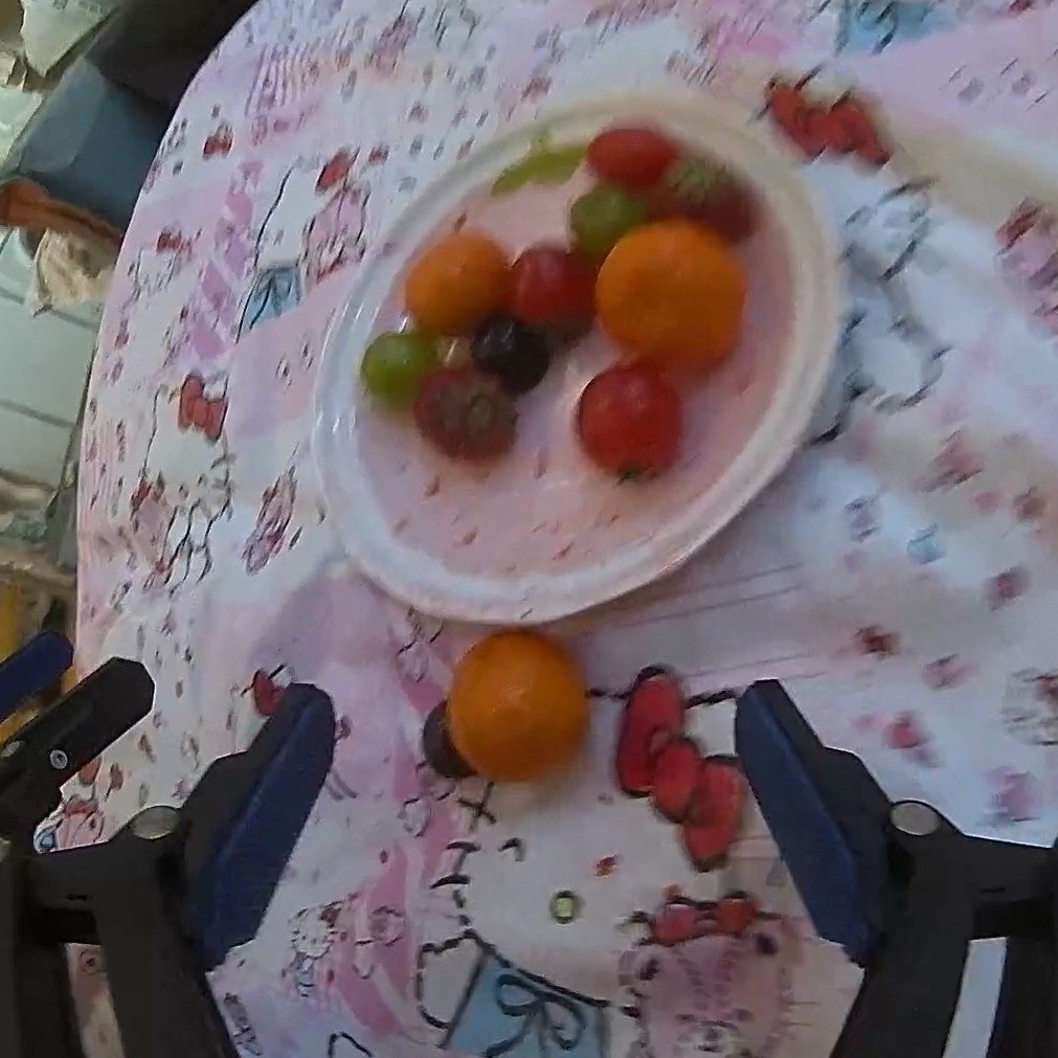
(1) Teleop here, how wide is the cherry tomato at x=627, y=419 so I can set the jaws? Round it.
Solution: Looks like 3 cm.
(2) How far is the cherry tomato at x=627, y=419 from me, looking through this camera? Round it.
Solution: It's about 17 cm away.
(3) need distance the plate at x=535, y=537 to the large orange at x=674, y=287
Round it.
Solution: That's roughly 9 cm.
